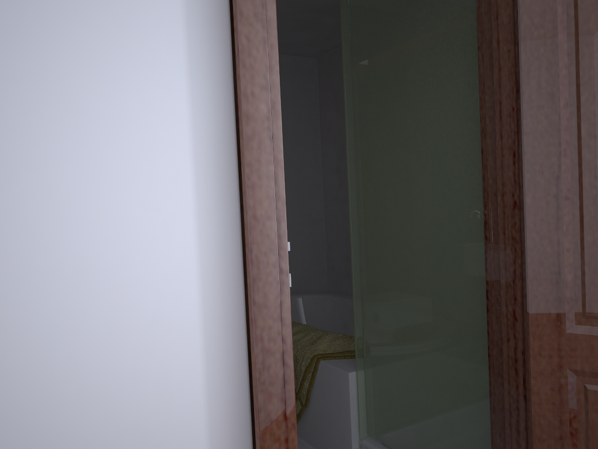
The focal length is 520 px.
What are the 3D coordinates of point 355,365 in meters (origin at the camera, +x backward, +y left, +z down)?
(-2.28, -0.25, 0.62)

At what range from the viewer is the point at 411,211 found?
1.87 m

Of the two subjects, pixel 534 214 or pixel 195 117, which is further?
pixel 534 214

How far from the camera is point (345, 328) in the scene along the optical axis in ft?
12.0

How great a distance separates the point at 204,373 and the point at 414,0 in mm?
1464

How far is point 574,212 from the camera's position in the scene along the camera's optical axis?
124cm

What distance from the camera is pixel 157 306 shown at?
0.89 metres

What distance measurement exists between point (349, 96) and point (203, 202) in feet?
4.43

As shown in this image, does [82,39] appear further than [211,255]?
No

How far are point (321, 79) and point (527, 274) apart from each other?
3090mm

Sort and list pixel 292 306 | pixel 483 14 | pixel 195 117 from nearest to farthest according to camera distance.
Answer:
pixel 195 117 < pixel 483 14 < pixel 292 306

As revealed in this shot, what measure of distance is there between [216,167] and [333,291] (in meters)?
3.29

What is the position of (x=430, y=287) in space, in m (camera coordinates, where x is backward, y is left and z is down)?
(-1.81, -0.46, 0.22)

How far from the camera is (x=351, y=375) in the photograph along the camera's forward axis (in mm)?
2182

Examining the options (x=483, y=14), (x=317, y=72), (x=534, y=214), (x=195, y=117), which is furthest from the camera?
(x=317, y=72)

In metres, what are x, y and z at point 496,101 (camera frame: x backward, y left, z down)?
(-1.38, -0.52, -0.33)

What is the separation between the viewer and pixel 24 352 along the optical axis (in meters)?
0.79

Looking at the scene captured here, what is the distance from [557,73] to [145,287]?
41.6 inches

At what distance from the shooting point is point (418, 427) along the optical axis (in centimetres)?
191

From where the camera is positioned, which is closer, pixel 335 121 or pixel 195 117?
pixel 195 117

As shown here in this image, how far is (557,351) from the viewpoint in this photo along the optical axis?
1.27 m

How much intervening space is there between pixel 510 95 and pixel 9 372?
1.26 m

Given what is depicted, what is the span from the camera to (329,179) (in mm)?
4107
